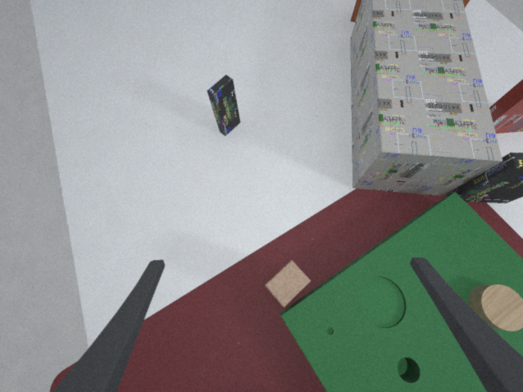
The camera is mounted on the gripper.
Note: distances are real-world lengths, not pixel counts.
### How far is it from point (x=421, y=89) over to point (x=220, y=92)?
0.18 m

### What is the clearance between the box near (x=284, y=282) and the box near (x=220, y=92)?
0.16 m

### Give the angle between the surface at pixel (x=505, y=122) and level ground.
90 degrees

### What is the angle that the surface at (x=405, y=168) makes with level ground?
90 degrees

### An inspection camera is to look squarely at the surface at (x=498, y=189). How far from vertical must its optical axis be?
90 degrees

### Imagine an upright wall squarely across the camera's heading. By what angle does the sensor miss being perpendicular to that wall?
21 degrees

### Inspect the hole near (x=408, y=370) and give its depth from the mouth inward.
0.02 m

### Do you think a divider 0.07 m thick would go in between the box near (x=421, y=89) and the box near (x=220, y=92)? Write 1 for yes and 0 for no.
1

